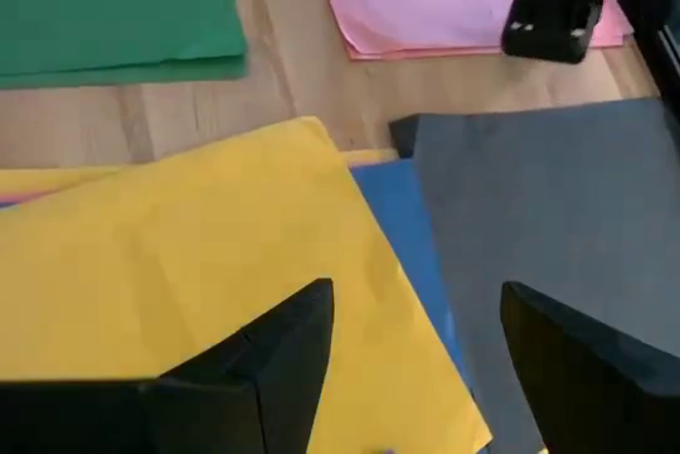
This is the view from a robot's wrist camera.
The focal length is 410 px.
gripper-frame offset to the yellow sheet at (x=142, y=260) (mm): left: 137, then down: 35, then forward: 98
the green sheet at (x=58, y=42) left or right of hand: left
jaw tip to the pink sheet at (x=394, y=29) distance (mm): 268
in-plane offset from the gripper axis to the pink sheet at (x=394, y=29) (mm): left: 1, then up: 89
